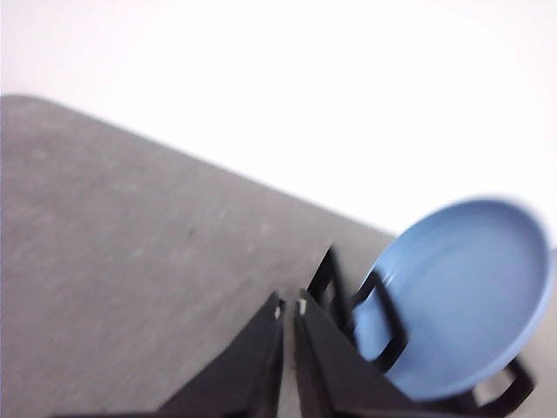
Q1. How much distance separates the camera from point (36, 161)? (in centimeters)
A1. 48.8

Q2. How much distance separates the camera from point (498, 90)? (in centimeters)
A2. 69.9

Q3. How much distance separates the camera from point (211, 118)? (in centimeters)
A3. 72.3

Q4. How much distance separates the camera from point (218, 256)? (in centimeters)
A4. 46.1

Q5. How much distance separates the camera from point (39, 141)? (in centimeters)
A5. 54.0

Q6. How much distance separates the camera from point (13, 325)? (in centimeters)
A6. 27.1

